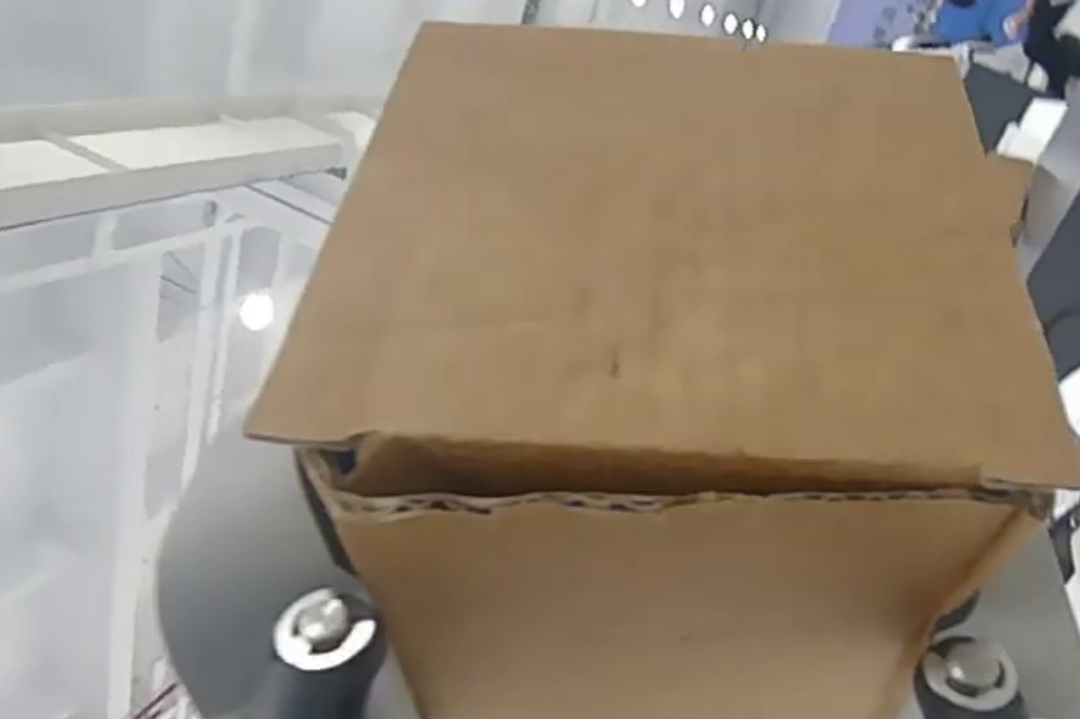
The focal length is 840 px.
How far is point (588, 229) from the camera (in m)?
0.096
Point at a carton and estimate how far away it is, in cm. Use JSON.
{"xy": [664, 341], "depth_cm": 8.6}
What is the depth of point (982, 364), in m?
0.086
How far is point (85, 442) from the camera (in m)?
6.499
